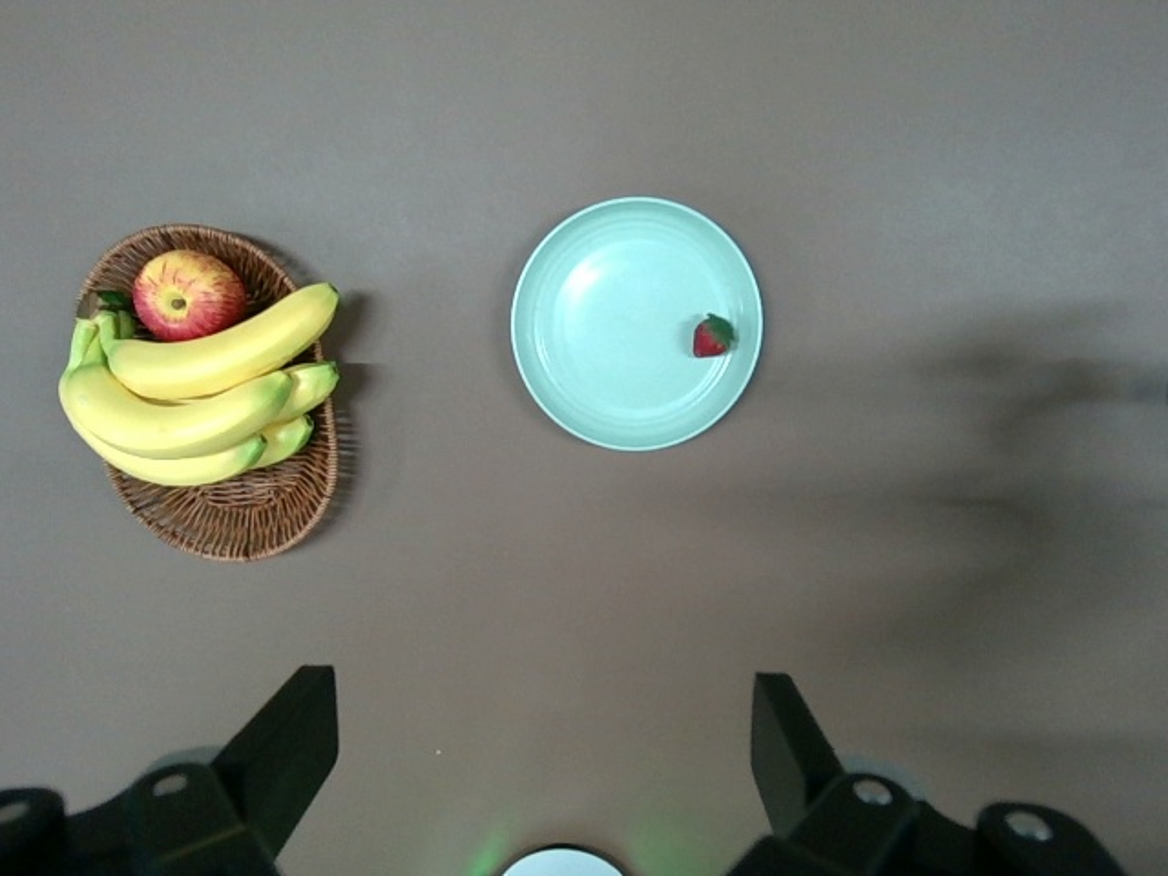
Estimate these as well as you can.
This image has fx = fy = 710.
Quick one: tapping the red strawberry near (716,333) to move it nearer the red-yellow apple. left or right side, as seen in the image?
right

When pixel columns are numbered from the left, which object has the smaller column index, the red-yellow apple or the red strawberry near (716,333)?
the red-yellow apple

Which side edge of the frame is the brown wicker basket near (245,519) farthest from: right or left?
right

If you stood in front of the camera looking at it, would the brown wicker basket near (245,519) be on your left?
no

